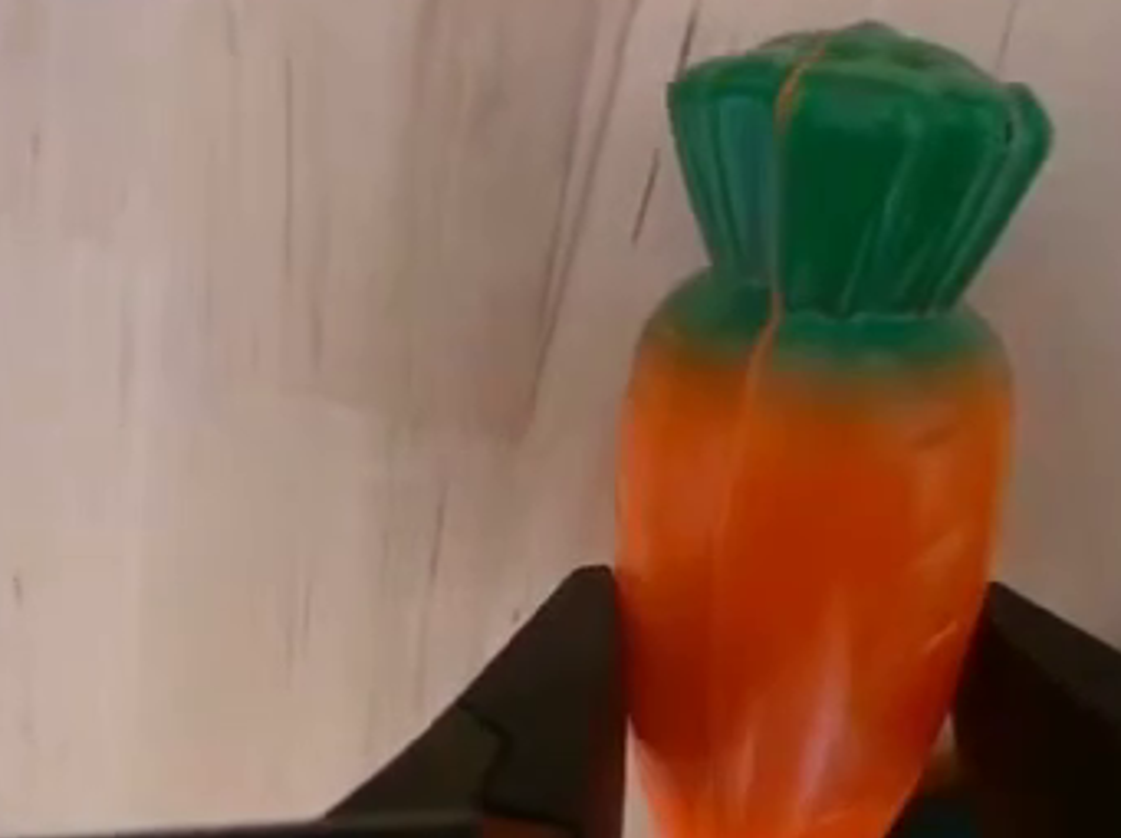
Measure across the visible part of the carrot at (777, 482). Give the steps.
Real size ≈ 3.1 cm
Opposite edges: (623, 460), (994, 513)
Size in the image = √((994 − 623)² + (513 − 460)²) = 375 px
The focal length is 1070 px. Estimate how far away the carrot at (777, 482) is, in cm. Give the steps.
Depth = focal length × real size / size in the image = 1070 × 3.1 / 375 = 8.8 cm
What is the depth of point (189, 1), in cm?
11.9
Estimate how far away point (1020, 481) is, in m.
0.12
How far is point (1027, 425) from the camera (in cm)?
11.8
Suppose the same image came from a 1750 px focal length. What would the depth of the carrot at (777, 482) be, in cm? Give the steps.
Depth = focal length × real size / size in the image = 1750 × 3.1 / 375 = 14.5 cm
